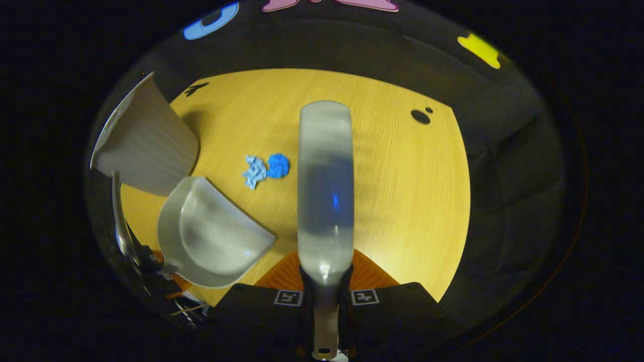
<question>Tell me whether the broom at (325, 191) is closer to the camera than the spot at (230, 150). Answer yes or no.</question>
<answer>Yes.</answer>
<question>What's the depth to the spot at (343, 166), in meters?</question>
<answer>0.099 meters.</answer>
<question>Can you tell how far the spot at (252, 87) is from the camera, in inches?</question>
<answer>12.5 inches.</answer>
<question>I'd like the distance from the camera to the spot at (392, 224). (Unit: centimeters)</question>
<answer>21.0 centimeters.</answer>
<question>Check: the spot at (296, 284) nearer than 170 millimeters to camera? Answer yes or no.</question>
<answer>Yes.</answer>
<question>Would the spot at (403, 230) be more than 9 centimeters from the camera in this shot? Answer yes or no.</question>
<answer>Yes.</answer>
